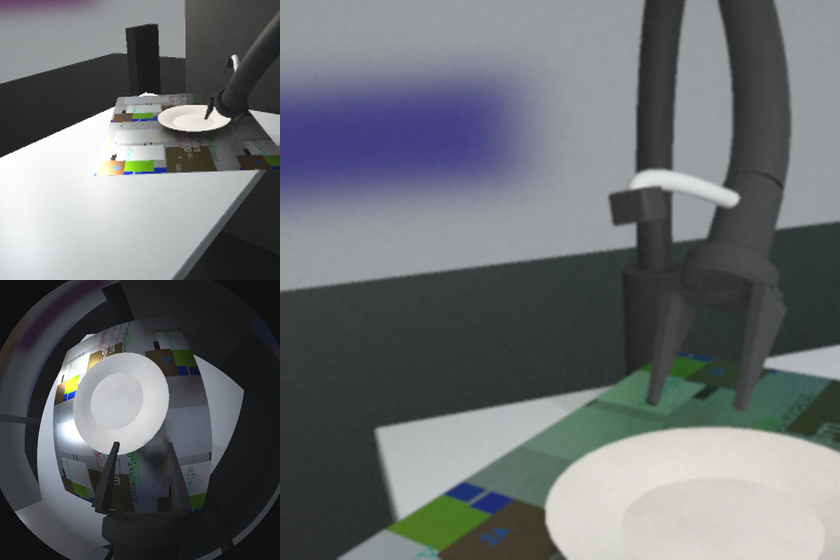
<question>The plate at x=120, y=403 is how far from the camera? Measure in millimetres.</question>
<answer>185 mm</answer>
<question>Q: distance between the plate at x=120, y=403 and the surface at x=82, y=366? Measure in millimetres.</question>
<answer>195 mm</answer>
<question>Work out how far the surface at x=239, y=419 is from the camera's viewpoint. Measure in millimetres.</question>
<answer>771 mm</answer>
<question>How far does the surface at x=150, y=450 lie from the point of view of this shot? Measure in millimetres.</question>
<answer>170 mm</answer>
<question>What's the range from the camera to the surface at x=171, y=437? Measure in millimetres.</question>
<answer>164 mm</answer>
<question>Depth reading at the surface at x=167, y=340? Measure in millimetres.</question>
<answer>178 mm</answer>
